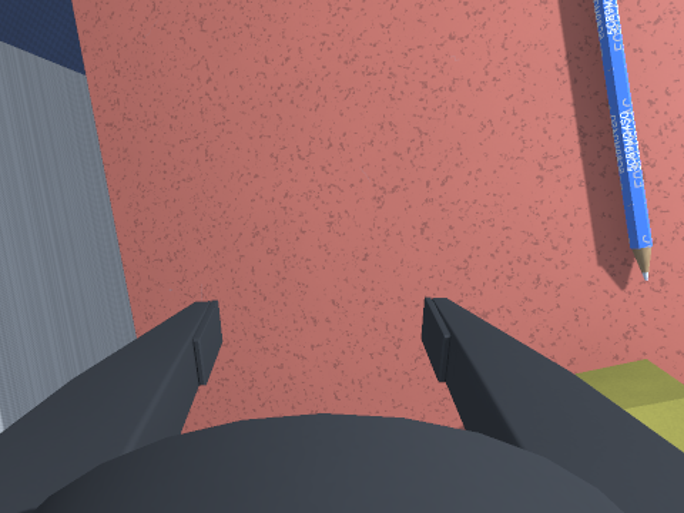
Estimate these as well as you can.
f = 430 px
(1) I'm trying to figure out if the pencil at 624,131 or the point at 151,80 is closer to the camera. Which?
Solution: pencil at 624,131
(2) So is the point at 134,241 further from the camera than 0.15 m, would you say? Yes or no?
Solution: Yes
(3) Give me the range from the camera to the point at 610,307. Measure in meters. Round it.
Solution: 0.18
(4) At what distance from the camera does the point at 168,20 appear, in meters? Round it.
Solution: 0.22
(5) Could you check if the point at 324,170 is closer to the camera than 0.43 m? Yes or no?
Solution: Yes
